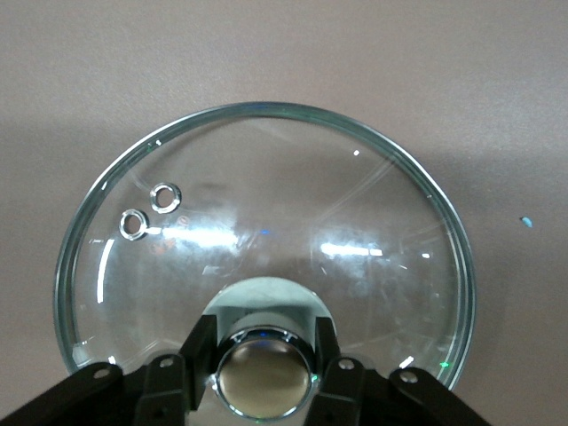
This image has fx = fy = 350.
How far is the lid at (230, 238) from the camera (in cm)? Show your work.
Physical size ≈ 22.7 cm
Edges: (68, 232), (468, 249)
Apparent size = √((468 − 68)² + (249 − 232)²) = 400 px
Distance from the camera = focal length × physical size / apparent size = 350 × 22.7 / 400 = 19.9 cm
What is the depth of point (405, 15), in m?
0.180
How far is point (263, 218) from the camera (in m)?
0.199
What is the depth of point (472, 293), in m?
0.198
